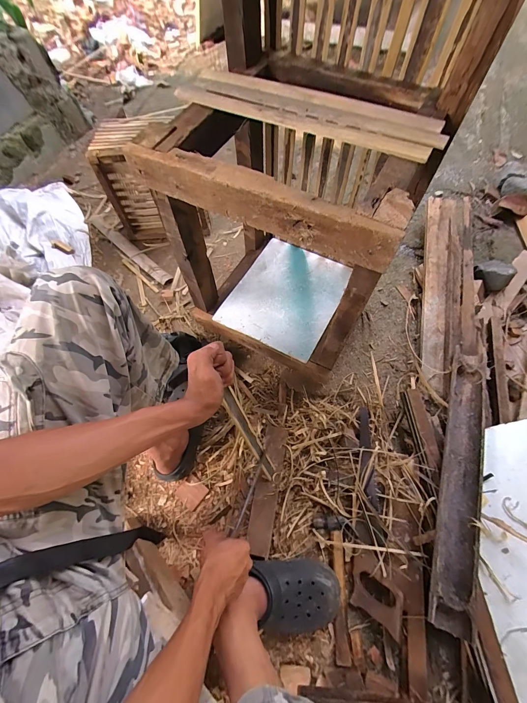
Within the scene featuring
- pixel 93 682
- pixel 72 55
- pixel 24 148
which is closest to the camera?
pixel 93 682

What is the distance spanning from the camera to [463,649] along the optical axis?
0.567 meters

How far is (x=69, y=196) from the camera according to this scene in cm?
120.5

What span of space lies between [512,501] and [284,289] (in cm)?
70.7

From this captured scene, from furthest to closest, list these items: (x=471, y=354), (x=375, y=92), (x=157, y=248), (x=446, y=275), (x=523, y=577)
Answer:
1. (x=157, y=248)
2. (x=446, y=275)
3. (x=471, y=354)
4. (x=523, y=577)
5. (x=375, y=92)

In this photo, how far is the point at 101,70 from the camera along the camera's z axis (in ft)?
5.359

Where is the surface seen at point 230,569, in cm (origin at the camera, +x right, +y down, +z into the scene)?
(-5.1, 33.7, 45.8)

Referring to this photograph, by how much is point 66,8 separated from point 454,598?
9.976 feet

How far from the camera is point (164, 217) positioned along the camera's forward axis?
1.808ft

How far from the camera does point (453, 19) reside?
41.8 centimetres

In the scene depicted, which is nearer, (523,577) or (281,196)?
(281,196)

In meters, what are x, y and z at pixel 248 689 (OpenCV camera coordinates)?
(-0.022, 0.479, 0.419)

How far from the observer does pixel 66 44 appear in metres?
1.638

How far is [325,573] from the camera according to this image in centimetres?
59.4

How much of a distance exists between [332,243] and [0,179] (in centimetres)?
146.9

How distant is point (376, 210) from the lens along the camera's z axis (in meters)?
0.347

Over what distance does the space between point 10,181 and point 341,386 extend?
1503 mm

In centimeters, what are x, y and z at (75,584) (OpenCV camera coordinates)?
(-21.3, 26.4, 33.5)

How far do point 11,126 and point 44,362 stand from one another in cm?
142.2

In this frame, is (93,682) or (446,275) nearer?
(93,682)

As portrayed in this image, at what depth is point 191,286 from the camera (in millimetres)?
734

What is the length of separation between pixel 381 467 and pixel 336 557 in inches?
8.35

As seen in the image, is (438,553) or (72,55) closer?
(438,553)
